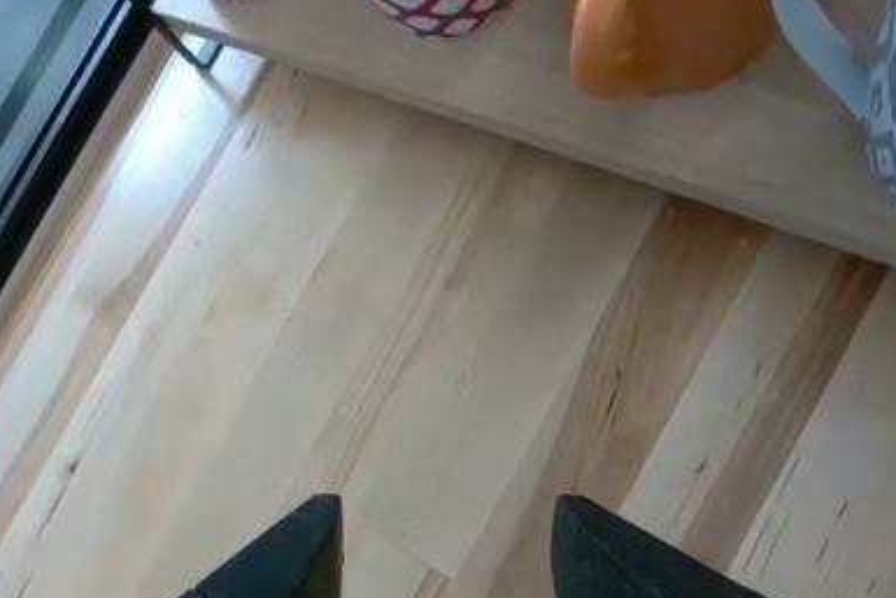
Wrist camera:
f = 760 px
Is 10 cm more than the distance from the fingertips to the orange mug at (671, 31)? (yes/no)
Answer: No
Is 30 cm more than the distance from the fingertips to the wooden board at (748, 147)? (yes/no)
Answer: Yes
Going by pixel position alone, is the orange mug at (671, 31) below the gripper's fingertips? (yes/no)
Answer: No
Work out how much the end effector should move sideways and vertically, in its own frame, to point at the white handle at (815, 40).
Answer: Right by 11.0 cm / up by 7.9 cm
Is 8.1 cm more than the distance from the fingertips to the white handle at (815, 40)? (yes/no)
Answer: No
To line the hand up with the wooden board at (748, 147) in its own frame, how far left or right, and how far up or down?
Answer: Right by 11.8 cm / up by 4.9 cm
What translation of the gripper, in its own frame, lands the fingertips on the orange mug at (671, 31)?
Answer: Right by 7.6 cm / up by 8.3 cm / forward by 16.0 cm
